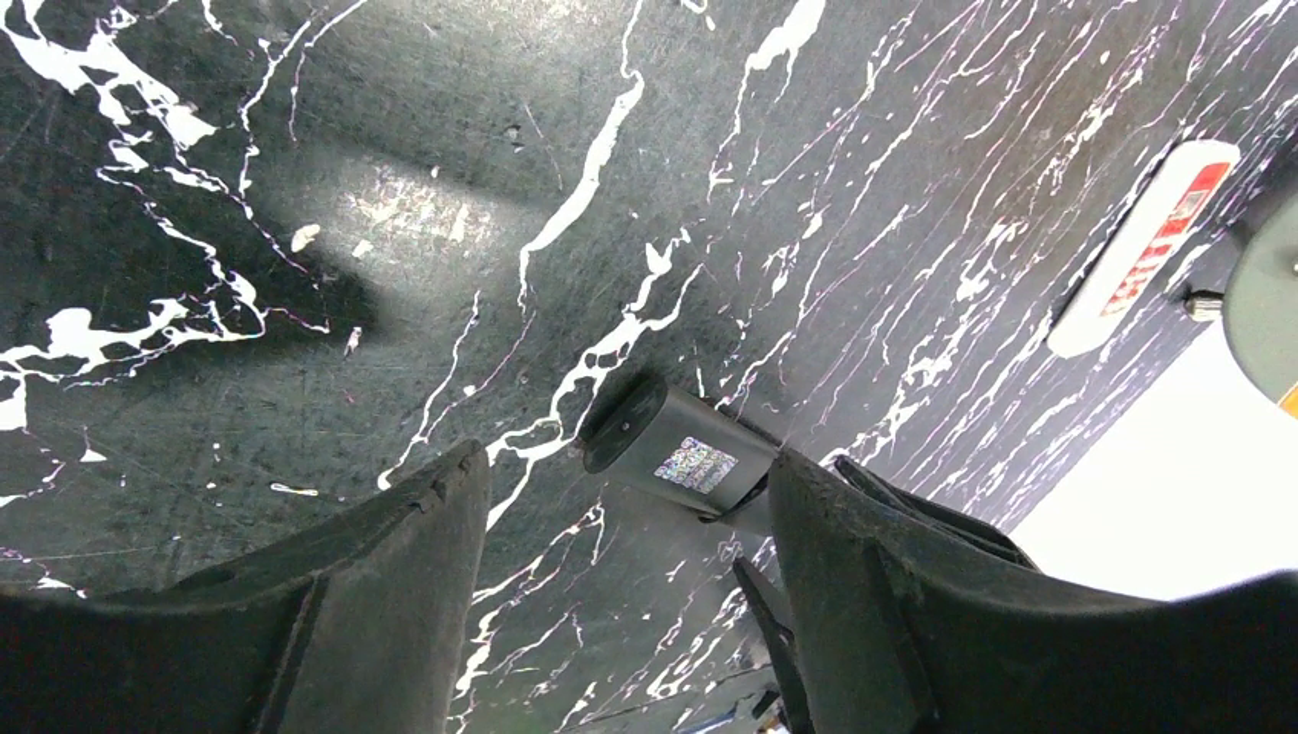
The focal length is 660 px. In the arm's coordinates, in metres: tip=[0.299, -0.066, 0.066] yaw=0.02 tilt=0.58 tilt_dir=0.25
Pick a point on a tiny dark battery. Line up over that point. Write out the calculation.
Tiny dark battery: at (669, 447)
Going straight down, the gripper lands at: (529, 330)
Gap right in the picture ≈ 0.037 m
Gap up in the picture ≈ -0.056 m
Picture right, in the arm's axes = (cos(yaw), sin(yaw)) = (cos(0.02), sin(0.02)) = (1.000, 0.020)
Picture up, in the arm's axes = (-sin(yaw), cos(yaw)) = (-0.020, 1.000)
Move = gap right × picture right + gap up × picture up = 0.037 × (1.000, 0.020) + (-0.056) × (-0.020, 1.000) = (0.038, -0.055) m
New position = tip + move = (0.299, -0.066) + (0.038, -0.055) = (0.337, -0.121) m
Distance to move = √(0.038² + (-0.055)²) = 0.067 m
Lined up to begin with (within 0.02 m)? 0.067 ≥ 0.02, so no
